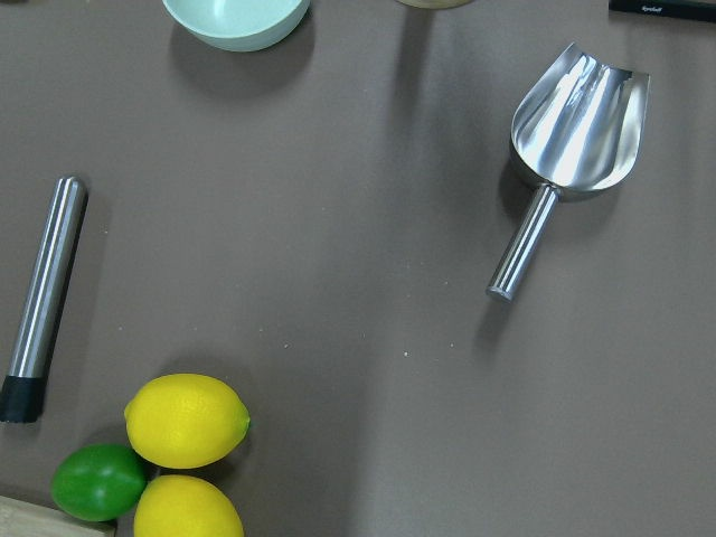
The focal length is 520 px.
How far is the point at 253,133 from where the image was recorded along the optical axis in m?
0.458

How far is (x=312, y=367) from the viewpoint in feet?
1.366

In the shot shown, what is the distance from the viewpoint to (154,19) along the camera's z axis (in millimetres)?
487

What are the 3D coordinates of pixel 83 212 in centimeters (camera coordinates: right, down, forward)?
(-24.3, -4.8, 45.6)

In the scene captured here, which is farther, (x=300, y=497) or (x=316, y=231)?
(x=316, y=231)

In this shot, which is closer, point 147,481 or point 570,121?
point 147,481

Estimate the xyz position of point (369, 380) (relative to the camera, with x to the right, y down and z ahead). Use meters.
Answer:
(0.008, 0.091, 0.411)

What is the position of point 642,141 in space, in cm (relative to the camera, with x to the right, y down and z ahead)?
(23.6, -10.5, 43.1)

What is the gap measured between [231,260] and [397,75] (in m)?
0.218

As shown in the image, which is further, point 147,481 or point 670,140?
point 670,140

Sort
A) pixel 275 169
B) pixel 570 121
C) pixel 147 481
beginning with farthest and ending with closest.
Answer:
pixel 275 169 > pixel 570 121 > pixel 147 481

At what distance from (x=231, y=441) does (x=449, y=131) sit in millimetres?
305

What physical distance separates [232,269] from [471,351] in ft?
0.684

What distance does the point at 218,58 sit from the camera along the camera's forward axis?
0.475 m

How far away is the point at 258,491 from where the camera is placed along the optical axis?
0.402m

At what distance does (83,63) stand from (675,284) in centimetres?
55.3

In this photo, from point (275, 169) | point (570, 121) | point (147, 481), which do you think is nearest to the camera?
point (147, 481)

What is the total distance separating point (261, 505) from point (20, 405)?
0.205 meters

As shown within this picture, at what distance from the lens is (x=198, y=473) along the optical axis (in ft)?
1.336

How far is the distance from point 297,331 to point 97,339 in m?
0.169

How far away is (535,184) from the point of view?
395mm

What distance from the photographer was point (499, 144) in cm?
44.0

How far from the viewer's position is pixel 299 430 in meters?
0.408
